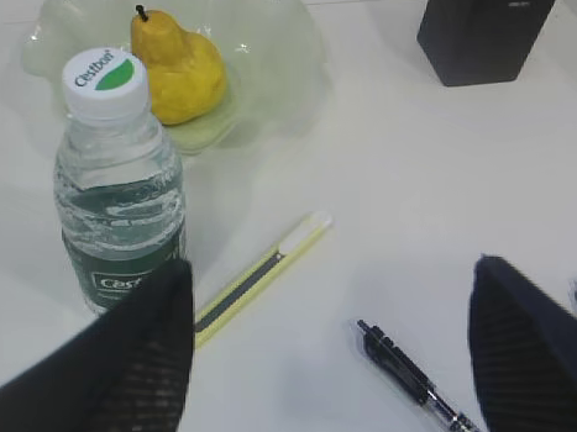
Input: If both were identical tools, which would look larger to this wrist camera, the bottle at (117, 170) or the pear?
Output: The bottle
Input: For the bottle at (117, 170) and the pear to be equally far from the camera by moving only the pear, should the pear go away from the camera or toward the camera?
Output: Toward the camera
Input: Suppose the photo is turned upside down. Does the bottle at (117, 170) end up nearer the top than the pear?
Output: Yes
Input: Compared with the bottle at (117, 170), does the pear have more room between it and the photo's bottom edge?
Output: Yes
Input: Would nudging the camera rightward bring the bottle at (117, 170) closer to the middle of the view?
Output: No
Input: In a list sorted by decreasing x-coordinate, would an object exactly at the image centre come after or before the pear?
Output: Before
